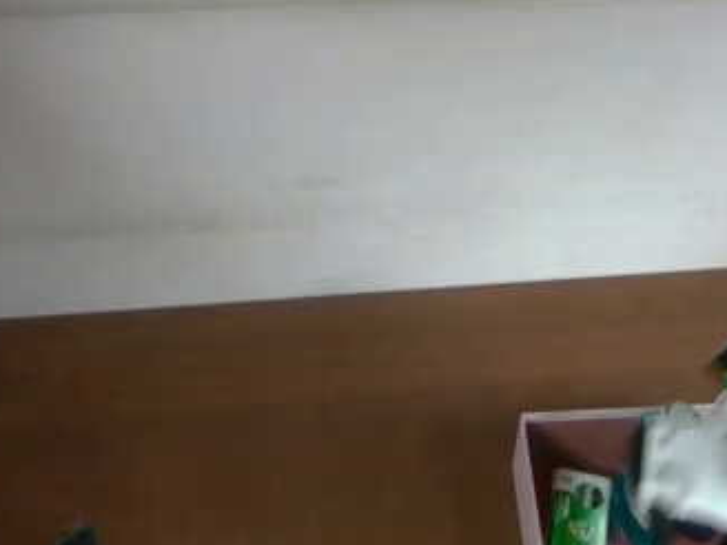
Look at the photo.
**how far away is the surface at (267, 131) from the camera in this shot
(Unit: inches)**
Roughly 29.2 in.

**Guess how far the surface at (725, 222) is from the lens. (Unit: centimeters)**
82.1 cm, roughly.

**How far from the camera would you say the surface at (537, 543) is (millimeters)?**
Roughly 559 mm.

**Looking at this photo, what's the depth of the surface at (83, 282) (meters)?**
The depth is 0.875 m.

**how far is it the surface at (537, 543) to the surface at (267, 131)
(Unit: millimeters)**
Best guess: 465 mm.

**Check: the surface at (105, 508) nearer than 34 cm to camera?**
No.

